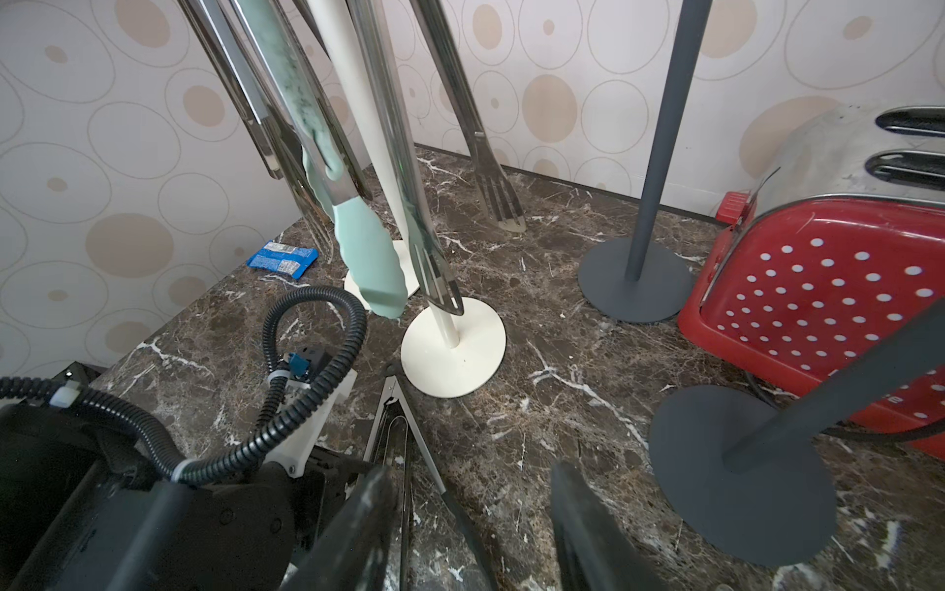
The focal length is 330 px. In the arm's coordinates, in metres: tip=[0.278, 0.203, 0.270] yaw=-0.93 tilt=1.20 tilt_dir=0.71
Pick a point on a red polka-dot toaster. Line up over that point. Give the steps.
Red polka-dot toaster: pixel (825, 265)
Going straight down, the gripper lands at: (524, 567)
Gap right in the image ~ 0.242 m
Gap up in the image ~ 0.152 m
Image right, in the arm's axes = (cos(yaw), sin(yaw)) = (cos(-0.93), sin(-0.93)) = (0.598, -0.802)
Image up, in the arm's axes = (-sin(yaw), cos(yaw)) = (0.802, 0.598)
Move = gap right * image right + gap up * image up = 0.242 * (0.598, -0.802) + 0.152 * (0.802, 0.598) = (0.267, -0.103) m
Goal = tip + move = (0.278, 0.203) + (0.267, -0.103) = (0.545, 0.100) m
Distance to move = sqrt(0.267**2 + (-0.103)**2) = 0.286 m
Already lined up (within 0.02 m)? 0.286 >= 0.02, so no
